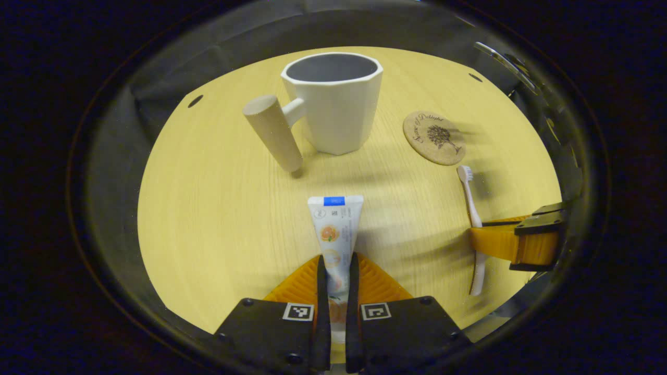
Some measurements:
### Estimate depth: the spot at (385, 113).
0.197 m

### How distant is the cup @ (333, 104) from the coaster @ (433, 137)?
0.149 m

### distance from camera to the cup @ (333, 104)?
0.106 m

